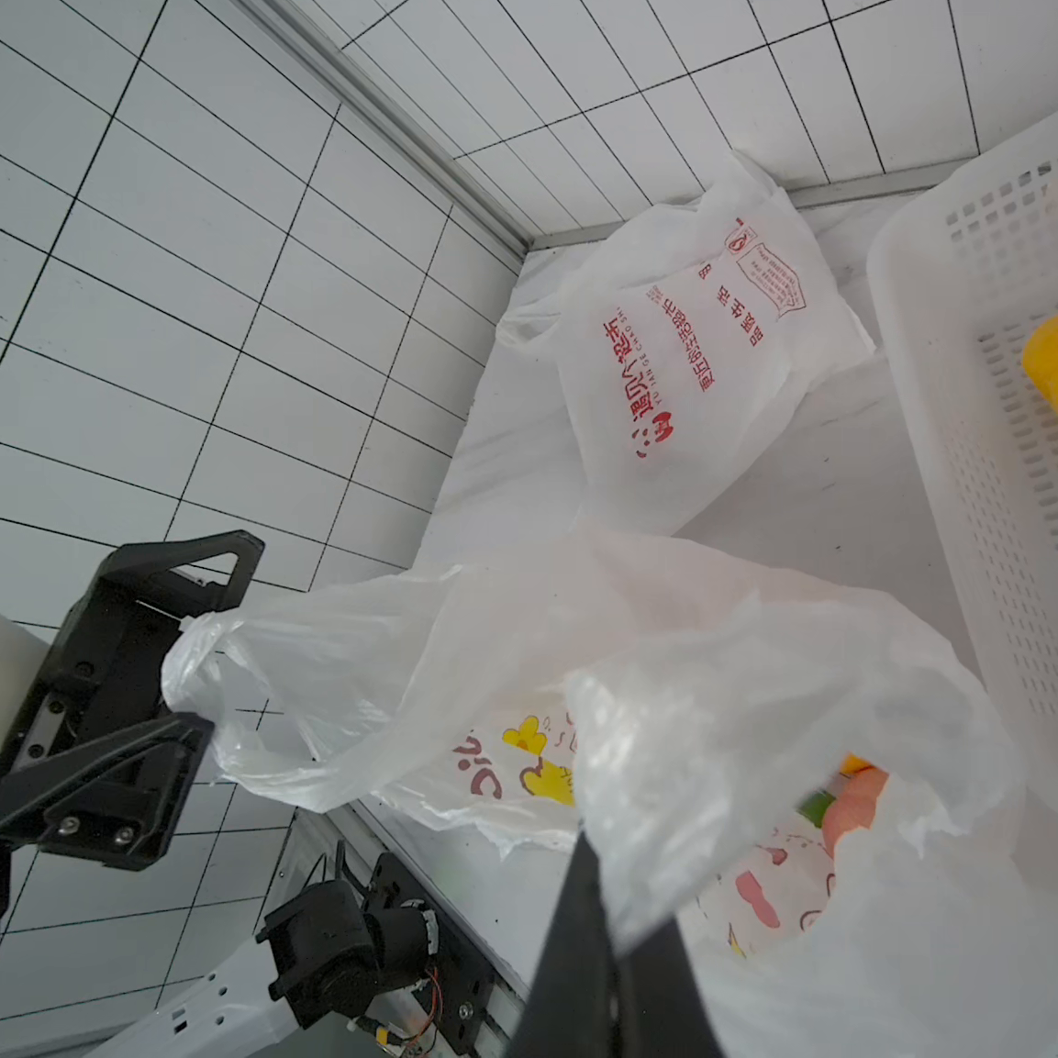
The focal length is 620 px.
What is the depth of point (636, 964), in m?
0.066
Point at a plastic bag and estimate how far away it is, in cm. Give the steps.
Position in the image: (706, 321)
Opposite edges: (579, 444), (810, 231)
Apparent size = sqrt((810 - 579)^2 + (444 - 231)^2) = 314 px
True size ≈ 28.8 cm
Distance from the camera = focal length * true size / apparent size = 620 * 28.8 / 314 = 56.9 cm
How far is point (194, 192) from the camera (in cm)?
62.1
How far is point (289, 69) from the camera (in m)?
0.665
